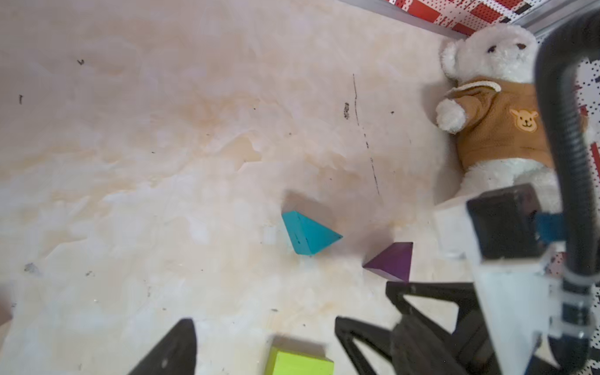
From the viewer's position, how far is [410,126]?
40.7 cm

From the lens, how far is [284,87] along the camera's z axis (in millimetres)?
316

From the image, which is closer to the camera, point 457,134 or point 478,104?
point 478,104

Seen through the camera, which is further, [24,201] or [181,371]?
[24,201]

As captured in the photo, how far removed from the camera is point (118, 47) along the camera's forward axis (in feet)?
0.786

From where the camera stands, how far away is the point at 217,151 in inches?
10.60

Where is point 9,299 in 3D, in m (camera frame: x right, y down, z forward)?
(-0.185, 0.066, 0.189)

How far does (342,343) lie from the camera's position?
0.219m

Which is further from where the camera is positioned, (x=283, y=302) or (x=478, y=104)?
(x=478, y=104)

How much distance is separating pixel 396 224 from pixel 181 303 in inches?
9.84

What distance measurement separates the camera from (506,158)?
1.275 feet

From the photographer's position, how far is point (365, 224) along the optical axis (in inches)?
13.41

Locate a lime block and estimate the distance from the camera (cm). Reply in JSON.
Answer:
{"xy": [297, 369], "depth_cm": 26.1}

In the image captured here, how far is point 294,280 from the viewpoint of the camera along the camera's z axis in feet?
0.941

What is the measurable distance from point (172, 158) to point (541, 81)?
0.796 ft

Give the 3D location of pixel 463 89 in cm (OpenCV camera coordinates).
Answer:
(24.0, -13.6, 43.2)

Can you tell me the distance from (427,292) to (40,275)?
0.915ft

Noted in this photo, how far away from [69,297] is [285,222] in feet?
0.562
